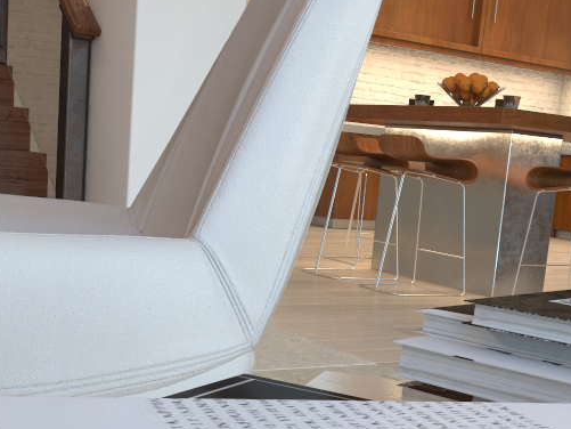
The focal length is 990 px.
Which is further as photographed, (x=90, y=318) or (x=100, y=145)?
(x=100, y=145)

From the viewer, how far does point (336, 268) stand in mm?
5703

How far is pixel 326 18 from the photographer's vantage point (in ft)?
4.87

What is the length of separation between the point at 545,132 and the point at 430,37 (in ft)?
15.0

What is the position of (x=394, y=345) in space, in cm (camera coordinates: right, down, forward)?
(39, 46, 350)

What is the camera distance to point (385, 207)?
228 inches

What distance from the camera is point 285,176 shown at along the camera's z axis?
144 centimetres

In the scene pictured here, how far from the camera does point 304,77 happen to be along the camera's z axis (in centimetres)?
146

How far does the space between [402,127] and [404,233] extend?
0.60m

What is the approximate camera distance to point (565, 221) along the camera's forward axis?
10082 mm

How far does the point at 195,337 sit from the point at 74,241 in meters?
0.21

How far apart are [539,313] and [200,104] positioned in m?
1.41

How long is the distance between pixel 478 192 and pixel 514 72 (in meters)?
5.79

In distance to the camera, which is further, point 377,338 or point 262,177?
point 377,338

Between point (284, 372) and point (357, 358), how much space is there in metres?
0.37

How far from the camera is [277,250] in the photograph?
1.44 meters

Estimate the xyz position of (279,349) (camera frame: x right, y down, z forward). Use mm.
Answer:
(-19, 446, 3255)

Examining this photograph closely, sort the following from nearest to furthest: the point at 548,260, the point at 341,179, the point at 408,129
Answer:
the point at 408,129
the point at 548,260
the point at 341,179

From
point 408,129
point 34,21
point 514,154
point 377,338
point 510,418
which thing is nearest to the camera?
point 510,418

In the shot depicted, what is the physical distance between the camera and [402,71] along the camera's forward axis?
9.82m

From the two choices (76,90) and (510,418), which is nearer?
(510,418)

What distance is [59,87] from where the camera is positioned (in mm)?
4077

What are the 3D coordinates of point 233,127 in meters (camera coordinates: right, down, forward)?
(-0.08, -0.13, 1.50)
